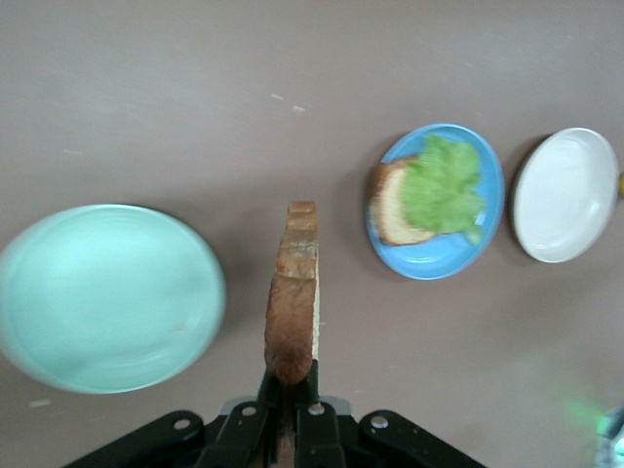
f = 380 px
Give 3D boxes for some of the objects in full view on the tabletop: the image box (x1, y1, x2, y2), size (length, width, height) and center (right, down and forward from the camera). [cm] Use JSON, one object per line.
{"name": "blue plate", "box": [366, 123, 504, 280], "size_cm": [20.1, 19.7, 2.0], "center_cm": [17.0, -3.9, 49.7]}

